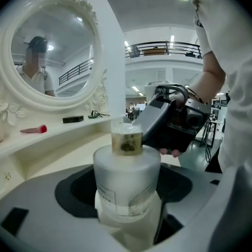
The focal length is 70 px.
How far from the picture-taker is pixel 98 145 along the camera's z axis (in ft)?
0.85

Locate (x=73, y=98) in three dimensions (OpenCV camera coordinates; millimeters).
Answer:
(-217, -117, 261)

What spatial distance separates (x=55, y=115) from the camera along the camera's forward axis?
0.20 meters

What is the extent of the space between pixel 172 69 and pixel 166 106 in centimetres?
310.2

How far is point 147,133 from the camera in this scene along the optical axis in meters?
0.09

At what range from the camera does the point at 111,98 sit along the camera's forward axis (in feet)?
1.87

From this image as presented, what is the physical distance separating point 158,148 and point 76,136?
321mm

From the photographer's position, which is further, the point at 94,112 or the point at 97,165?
the point at 94,112

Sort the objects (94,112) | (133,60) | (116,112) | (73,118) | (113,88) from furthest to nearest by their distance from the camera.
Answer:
(133,60)
(116,112)
(113,88)
(94,112)
(73,118)

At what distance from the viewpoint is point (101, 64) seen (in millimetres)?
379

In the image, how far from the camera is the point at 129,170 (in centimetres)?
6.1

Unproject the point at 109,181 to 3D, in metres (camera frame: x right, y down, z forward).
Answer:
(-0.016, 0.055, 0.063)

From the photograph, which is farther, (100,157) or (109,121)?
(109,121)

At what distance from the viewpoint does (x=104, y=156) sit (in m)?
0.08

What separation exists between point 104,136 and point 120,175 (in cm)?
30.8

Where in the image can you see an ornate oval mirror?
(51,49)

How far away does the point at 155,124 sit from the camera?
3.67 inches

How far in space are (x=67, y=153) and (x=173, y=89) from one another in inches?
12.72
